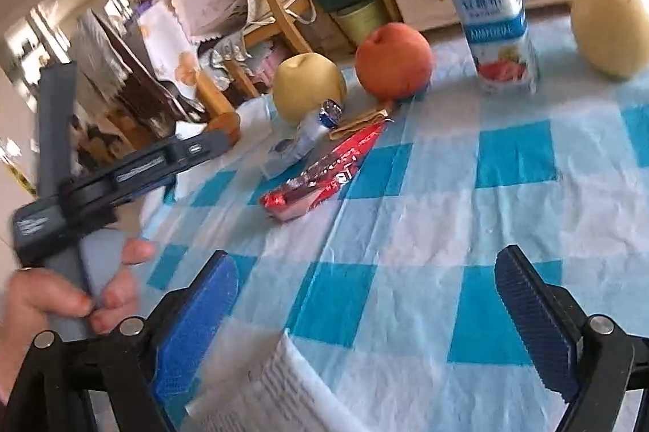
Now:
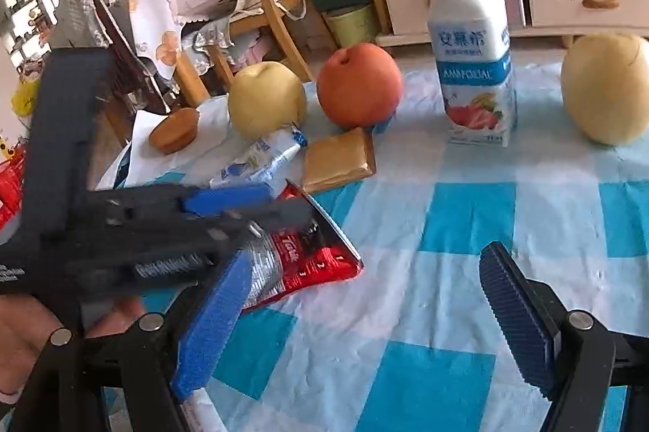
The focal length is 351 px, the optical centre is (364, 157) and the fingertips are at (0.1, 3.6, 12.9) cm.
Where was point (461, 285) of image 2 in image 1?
[519, 209]
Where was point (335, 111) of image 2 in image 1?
[375, 86]
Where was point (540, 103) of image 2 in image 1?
[557, 53]
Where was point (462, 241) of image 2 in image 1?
[512, 174]
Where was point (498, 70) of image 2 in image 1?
[517, 24]
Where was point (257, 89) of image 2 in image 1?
[300, 77]
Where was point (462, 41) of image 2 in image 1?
[483, 3]
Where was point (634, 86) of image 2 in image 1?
[636, 21]
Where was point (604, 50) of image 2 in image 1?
out of view
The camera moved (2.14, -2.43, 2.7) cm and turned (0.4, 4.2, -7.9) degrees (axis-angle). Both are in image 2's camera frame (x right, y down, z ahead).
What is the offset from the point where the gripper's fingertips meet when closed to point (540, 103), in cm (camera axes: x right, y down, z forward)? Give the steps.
Match in image 1: (557, 53)
Lens distortion: too large to triangulate
Estimated depth ≈ 26.1 cm
Right of the camera ≈ 14.5 cm
Down from the camera ≈ -4.4 cm
Offset = (right, down, depth) - fingertips = (14.5, -4.4, 26.1) - (0.1, 3.6, 12.9) = (14.4, -8.0, 13.2) cm
Would closing now pinch that exact spot? no
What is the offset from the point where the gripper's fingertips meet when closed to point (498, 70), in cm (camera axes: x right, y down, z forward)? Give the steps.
Match in image 1: (517, 24)
Lens distortion: too large to triangulate
Estimated depth ≈ 20.6 cm
Right of the camera ≈ 8.5 cm
Down from the camera ≈ -5.5 cm
Offset = (right, down, depth) - fingertips = (8.5, -5.5, 20.6) - (0.1, 3.6, 12.9) = (8.4, -9.1, 7.7) cm
Would closing now pinch that exact spot? no
